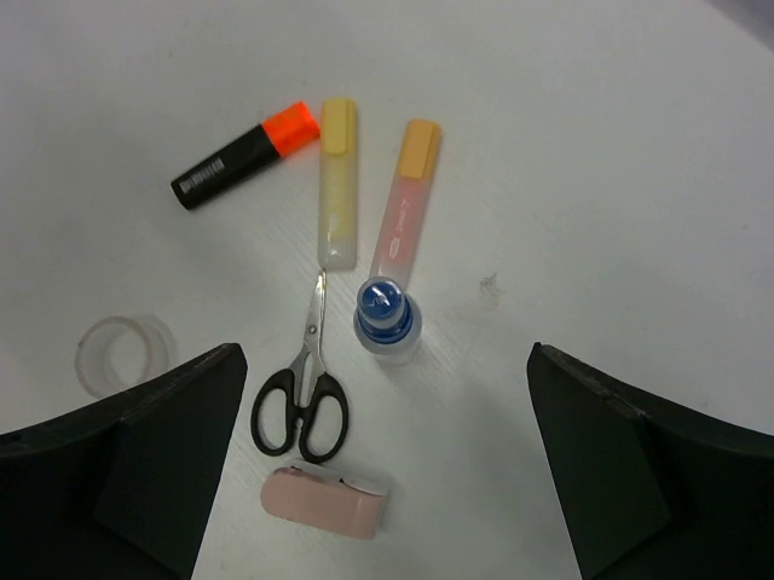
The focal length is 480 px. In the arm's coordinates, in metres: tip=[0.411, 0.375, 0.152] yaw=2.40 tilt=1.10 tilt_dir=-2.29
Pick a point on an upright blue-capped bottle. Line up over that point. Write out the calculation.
Upright blue-capped bottle: at (385, 317)
Spot straight below the gripper: (395, 379)
Gap right in the picture ≈ 0.000 m
Gap up in the picture ≈ 0.015 m
Picture right, in the arm's axes = (cos(yaw), sin(yaw)) = (cos(2.40), sin(2.40)) = (-0.737, 0.675)
Picture up, in the arm's axes = (-sin(yaw), cos(yaw)) = (-0.675, -0.737)
Move = gap right * picture right + gap up * picture up = 0.000 * (-0.737, 0.675) + 0.015 * (-0.675, -0.737) = (-0.010, -0.011) m
New position = tip + move = (0.411, 0.375) + (-0.010, -0.011) = (0.401, 0.364) m
Distance to move = sqrt((-0.010)^2 + (-0.011)^2) = 0.015 m
Lined up to begin with (within 0.02 m)? 0.015 < 0.02, so yes
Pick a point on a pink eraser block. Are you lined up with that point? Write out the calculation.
Pink eraser block: at (328, 500)
Spot straight below the gripper: (395, 379)
Gap right in the picture ≈ -0.035 m
Gap up in the picture ≈ -0.064 m
Picture right, in the arm's axes = (cos(yaw), sin(yaw)) = (cos(2.40), sin(2.40)) = (-0.737, 0.675)
Picture up, in the arm's axes = (-sin(yaw), cos(yaw)) = (-0.675, -0.737)
Move = gap right * picture right + gap up * picture up = -0.035 * (-0.737, 0.675) + (-0.064) * (-0.675, -0.737) = (0.069, 0.024) m
New position = tip + move = (0.411, 0.375) + (0.069, 0.024) = (0.480, 0.399) m
Distance to move = sqrt(0.069^2 + 0.024^2) = 0.073 m
Lined up (within 0.02 m)? 0.073 >= 0.02, so no
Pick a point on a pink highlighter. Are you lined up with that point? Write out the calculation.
Pink highlighter: at (408, 199)
Spot straight below the gripper: (395, 379)
Gap right in the picture ≈ 0.008 m
Gap up in the picture ≈ 0.111 m
Picture right, in the arm's axes = (cos(yaw), sin(yaw)) = (cos(2.40), sin(2.40)) = (-0.737, 0.675)
Picture up, in the arm's axes = (-sin(yaw), cos(yaw)) = (-0.675, -0.737)
Move = gap right * picture right + gap up * picture up = 0.008 * (-0.737, 0.675) + 0.111 * (-0.675, -0.737) = (-0.081, -0.076) m
New position = tip + move = (0.411, 0.375) + (-0.081, -0.076) = (0.330, 0.299) m
Distance to move = sqrt((-0.081)^2 + (-0.076)^2) = 0.111 m
Lined up (within 0.02 m)? 0.111 >= 0.02, so no
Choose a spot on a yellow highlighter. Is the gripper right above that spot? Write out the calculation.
Yellow highlighter: at (340, 181)
Spot straight below the gripper: (395, 379)
Gap right in the picture ≈ -0.035 m
Gap up in the picture ≈ 0.124 m
Picture right, in the arm's axes = (cos(yaw), sin(yaw)) = (cos(2.40), sin(2.40)) = (-0.737, 0.675)
Picture up, in the arm's axes = (-sin(yaw), cos(yaw)) = (-0.675, -0.737)
Move = gap right * picture right + gap up * picture up = -0.035 * (-0.737, 0.675) + 0.124 * (-0.675, -0.737) = (-0.058, -0.115) m
New position = tip + move = (0.411, 0.375) + (-0.058, -0.115) = (0.353, 0.260) m
Distance to move = sqrt((-0.058)^2 + (-0.115)^2) = 0.129 m
Lined up (within 0.02 m)? 0.129 >= 0.02, so no
